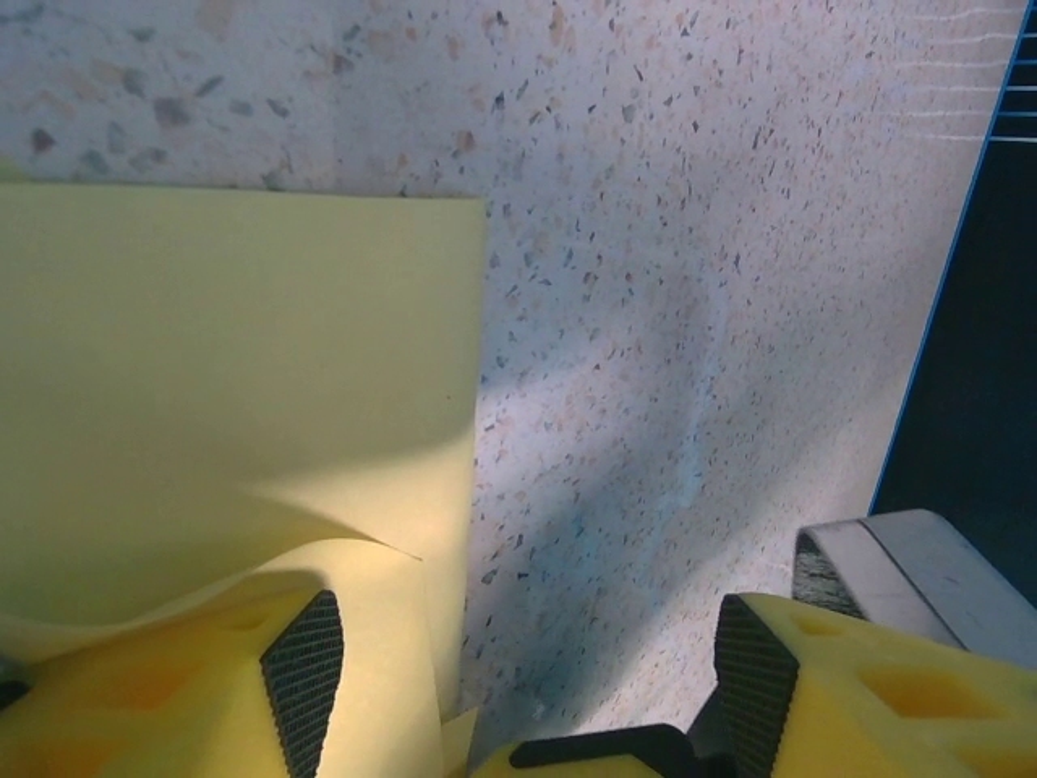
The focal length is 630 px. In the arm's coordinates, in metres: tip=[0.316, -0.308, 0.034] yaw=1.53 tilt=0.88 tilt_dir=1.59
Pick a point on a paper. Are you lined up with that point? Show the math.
Paper: pixel (245, 359)
Spot straight below the gripper: (413, 548)
Error right in the picture ≈ -0.023 m
Error up in the picture ≈ 0.041 m
Picture right, in the arm's axes = (cos(yaw), sin(yaw)) = (cos(1.53), sin(1.53)) = (0.041, 0.999)
Picture up, in the arm's axes = (-sin(yaw), cos(yaw)) = (-0.999, 0.041)
Move = error right × picture right + error up × picture up = -0.023 × (0.041, 0.999) + 0.041 × (-0.999, 0.041) = (-0.042, -0.021) m
Goal = tip + move = (0.316, -0.308) + (-0.042, -0.021) = (0.274, -0.329) m
Length of the move = √((-0.042)² + (-0.021)²) = 0.047 m
Lined up (within 0.02 m)? 0.047 ≥ 0.02, so no
